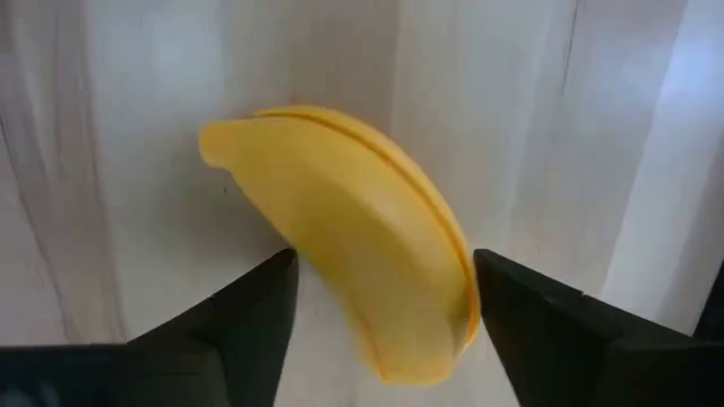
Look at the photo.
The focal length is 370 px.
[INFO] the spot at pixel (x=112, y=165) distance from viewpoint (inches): 3.8
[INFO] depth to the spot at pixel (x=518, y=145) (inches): 4.6
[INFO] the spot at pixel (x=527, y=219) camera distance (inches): 5.0
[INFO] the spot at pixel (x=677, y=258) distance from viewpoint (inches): 5.7
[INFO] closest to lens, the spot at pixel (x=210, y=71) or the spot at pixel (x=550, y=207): spot at pixel (x=210, y=71)
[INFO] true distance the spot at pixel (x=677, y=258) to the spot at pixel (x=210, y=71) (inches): 7.1
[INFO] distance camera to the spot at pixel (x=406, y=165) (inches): 3.6
